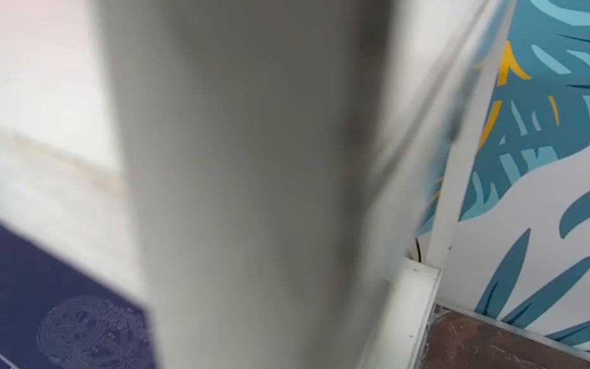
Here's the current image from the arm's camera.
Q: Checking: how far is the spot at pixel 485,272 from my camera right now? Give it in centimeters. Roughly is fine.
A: Roughly 47 cm
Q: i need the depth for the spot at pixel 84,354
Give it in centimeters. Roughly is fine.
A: Roughly 19 cm
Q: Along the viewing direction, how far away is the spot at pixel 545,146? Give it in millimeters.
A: Roughly 388 mm
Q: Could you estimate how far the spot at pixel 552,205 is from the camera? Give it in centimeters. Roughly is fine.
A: Roughly 41 cm
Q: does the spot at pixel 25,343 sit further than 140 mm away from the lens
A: Yes
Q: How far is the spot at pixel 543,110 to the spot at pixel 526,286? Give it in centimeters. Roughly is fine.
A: Roughly 17 cm
